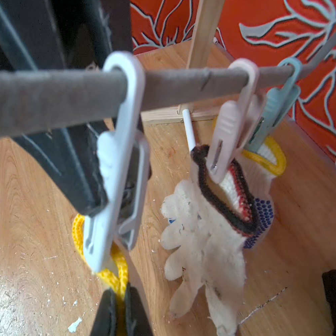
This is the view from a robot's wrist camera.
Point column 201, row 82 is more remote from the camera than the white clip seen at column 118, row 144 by 0.023 m.
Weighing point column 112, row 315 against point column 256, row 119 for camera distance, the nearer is point column 112, row 315.
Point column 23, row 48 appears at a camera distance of 0.053 m.
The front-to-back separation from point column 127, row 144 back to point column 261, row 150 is 0.139 m.
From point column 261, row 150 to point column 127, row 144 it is 0.162 m.
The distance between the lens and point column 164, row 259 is 0.337 m.
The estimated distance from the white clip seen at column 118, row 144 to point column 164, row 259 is 0.304 m.
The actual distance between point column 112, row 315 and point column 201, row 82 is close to 0.082 m.
